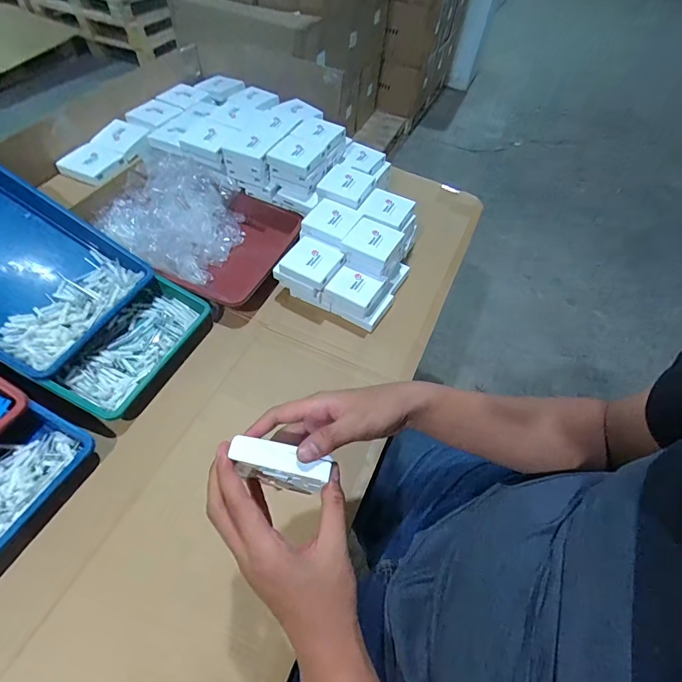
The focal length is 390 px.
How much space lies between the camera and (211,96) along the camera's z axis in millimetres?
872

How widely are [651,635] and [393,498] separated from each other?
332mm

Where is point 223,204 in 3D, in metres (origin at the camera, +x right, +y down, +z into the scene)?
(-0.237, -0.276, 0.782)

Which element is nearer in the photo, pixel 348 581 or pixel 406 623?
pixel 348 581

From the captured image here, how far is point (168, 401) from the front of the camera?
0.573 metres

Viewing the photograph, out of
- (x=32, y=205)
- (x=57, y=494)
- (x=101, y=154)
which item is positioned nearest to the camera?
(x=57, y=494)

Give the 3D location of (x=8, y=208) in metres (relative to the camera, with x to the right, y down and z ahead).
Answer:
(-0.525, -0.209, 0.611)

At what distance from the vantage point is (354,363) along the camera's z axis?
2.154 ft

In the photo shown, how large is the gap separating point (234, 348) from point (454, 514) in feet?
1.379

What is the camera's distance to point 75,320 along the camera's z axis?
0.580m

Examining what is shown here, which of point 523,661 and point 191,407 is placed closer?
point 523,661

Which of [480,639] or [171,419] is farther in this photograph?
[171,419]

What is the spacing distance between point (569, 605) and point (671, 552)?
3.14 inches

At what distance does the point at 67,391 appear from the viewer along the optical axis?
538 mm

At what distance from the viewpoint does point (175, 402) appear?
1.883 feet

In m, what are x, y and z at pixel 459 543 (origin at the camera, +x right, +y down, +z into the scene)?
(0.110, 0.188, 0.359)

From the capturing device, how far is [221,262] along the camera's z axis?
2.460 ft

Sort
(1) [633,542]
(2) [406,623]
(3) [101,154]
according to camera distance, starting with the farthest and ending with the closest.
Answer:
(3) [101,154]
(2) [406,623]
(1) [633,542]

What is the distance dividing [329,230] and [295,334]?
0.633ft

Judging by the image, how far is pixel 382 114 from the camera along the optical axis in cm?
219.3

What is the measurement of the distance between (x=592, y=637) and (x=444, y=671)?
13.4 centimetres

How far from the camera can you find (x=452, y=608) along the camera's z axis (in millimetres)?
337

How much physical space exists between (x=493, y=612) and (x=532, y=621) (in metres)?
0.033
